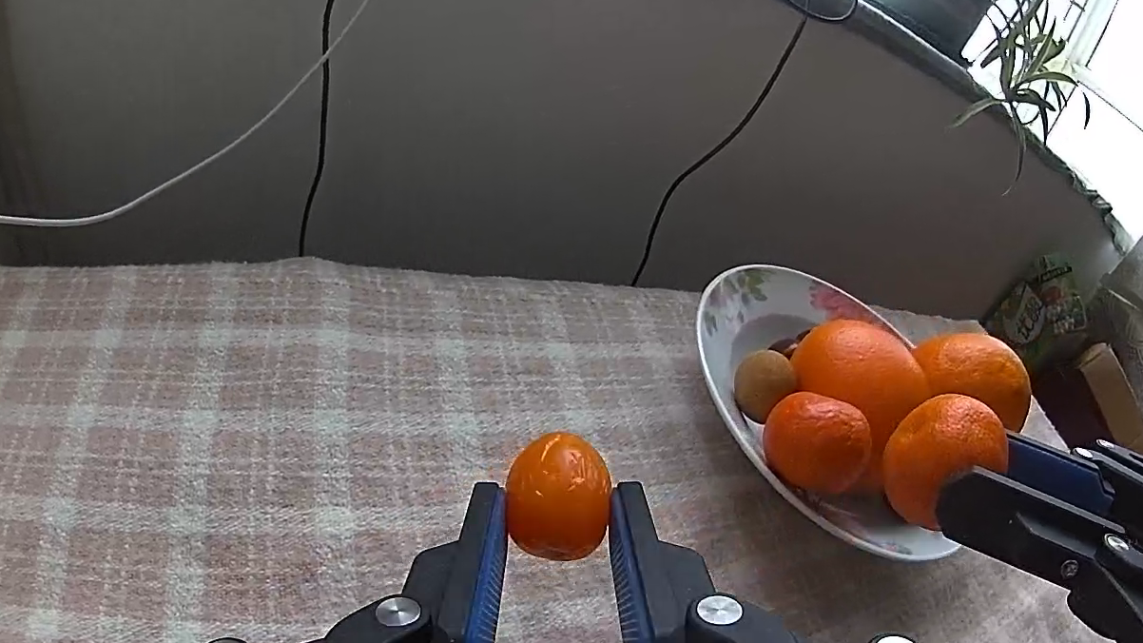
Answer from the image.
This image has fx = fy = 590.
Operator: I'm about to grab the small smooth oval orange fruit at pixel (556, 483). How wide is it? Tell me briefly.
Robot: About 2.1 centimeters across.
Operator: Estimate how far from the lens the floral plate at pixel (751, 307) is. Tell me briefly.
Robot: I'd estimate 28.8 centimeters.
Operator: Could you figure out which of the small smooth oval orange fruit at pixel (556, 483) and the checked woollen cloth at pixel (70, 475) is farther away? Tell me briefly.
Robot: The checked woollen cloth sits farther back.
